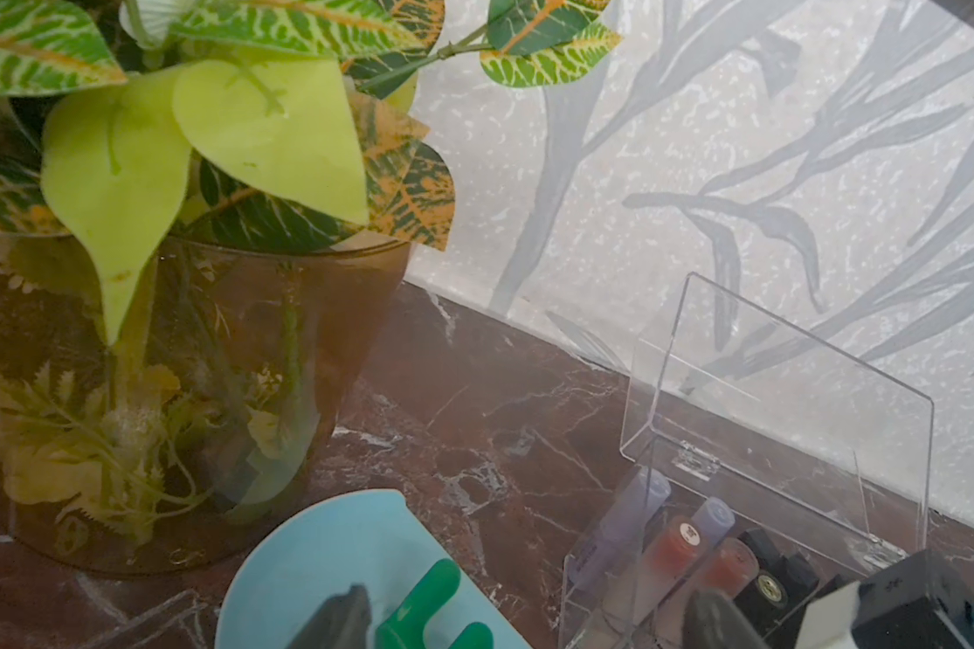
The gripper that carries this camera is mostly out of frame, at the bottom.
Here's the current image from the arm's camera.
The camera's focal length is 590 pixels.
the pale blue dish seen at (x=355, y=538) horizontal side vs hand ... left
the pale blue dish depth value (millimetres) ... 289
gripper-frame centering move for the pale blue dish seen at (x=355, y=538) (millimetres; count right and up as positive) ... (-83, -144)
